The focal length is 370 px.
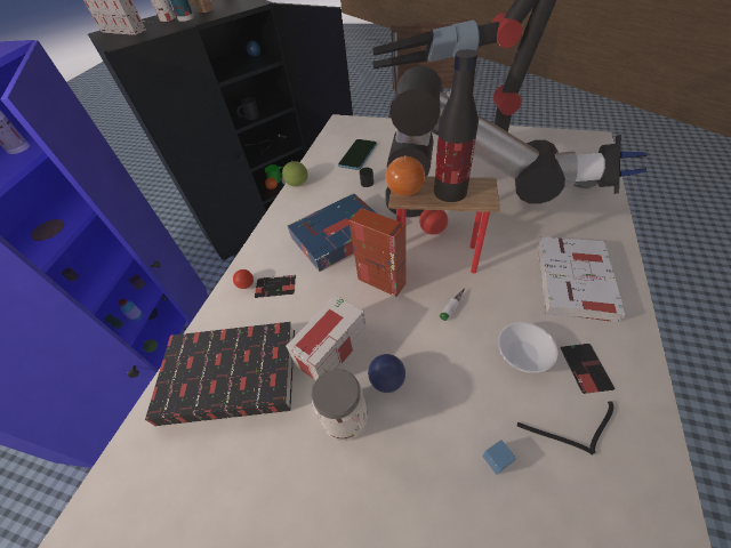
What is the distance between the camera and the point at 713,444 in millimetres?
1302

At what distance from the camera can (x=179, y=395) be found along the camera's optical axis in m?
0.616

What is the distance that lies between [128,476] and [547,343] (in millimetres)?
717

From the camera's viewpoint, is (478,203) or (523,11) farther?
(523,11)

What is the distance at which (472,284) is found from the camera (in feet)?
2.474

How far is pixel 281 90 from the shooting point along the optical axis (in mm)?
1846

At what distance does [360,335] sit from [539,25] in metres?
0.774

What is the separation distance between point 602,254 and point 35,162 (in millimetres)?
1539

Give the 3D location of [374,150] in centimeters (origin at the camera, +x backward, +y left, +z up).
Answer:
(-111.0, -2.6, 37.6)

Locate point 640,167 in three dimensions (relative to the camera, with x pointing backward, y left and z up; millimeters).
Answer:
(-2329, -1751, 681)

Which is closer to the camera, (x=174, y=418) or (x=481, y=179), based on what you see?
(x=174, y=418)

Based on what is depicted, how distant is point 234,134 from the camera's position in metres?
1.710

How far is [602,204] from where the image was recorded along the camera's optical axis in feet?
2.868

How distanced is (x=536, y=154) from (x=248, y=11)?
135.5 cm

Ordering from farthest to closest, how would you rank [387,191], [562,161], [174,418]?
1. [387,191]
2. [562,161]
3. [174,418]

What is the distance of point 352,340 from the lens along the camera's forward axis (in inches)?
25.86

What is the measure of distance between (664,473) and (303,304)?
0.640m

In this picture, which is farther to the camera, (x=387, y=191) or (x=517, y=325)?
(x=387, y=191)

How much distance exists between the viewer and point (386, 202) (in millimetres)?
921

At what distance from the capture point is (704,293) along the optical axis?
169.9 centimetres

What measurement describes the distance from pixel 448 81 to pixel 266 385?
2056mm

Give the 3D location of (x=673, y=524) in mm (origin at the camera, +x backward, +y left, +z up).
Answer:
(-478, -403, -328)

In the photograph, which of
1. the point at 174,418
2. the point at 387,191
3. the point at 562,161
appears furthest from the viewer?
the point at 387,191
